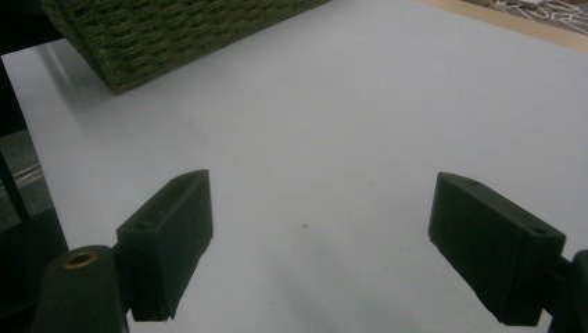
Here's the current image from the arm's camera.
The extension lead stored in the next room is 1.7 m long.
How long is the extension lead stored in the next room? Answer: The extension lead is 1.7 m long.
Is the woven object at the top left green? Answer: Yes, it's green.
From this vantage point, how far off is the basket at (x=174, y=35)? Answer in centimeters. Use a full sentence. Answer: The picture puts the basket at (x=174, y=35) at a depth of 33.1 centimetres.
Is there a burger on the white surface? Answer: No, there isn't one.
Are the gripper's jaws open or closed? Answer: The gripper's jaws are open, with a gap between them.
